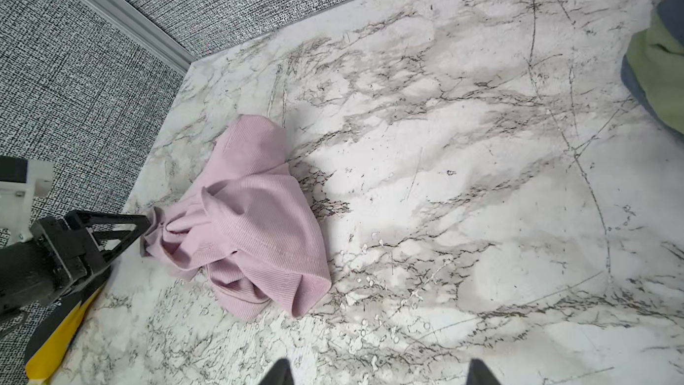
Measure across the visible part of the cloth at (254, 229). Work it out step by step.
True span: about 19.6 cm
Edges: (197, 177), (326, 294)
Span in the image = sqrt((326 - 197)^2 + (294 - 177)^2) = 174 px
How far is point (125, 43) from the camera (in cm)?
70.4
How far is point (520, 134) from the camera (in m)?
0.29
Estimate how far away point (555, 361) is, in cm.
21.5
